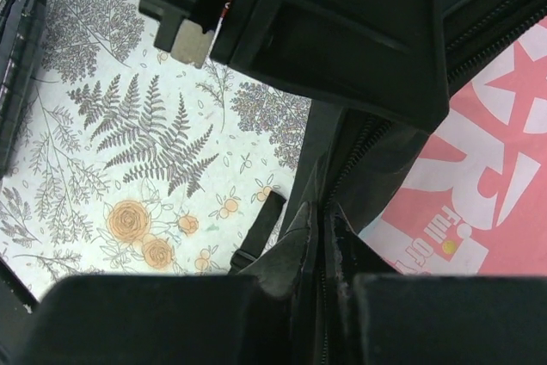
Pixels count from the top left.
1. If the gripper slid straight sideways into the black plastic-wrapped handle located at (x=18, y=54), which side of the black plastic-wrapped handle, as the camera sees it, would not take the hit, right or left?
left
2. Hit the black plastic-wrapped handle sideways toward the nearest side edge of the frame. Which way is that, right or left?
left
